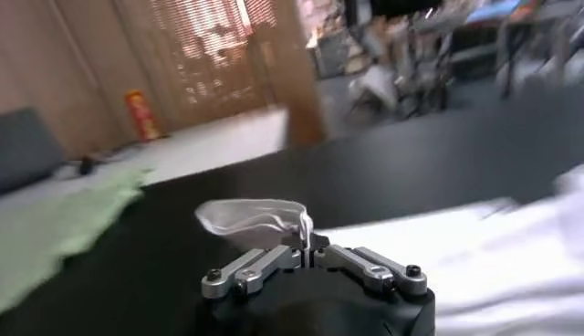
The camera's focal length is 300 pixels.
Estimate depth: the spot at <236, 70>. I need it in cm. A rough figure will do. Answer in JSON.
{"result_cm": 132}
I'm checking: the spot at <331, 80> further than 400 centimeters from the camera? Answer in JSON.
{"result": true}
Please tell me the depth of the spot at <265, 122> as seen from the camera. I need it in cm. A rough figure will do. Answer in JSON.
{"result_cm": 101}
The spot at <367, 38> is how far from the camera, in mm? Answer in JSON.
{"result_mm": 3663}
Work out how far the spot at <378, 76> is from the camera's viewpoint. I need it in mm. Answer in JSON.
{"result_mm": 3341}
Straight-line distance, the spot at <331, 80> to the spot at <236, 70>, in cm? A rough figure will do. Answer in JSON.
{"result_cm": 487}
